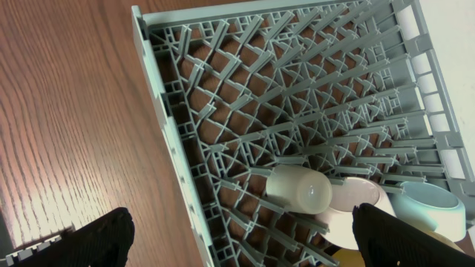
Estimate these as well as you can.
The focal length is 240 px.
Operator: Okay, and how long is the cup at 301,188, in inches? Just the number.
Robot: 4.1
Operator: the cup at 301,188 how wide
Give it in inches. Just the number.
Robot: 2.5
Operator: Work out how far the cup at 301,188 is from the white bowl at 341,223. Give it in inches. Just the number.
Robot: 3.3
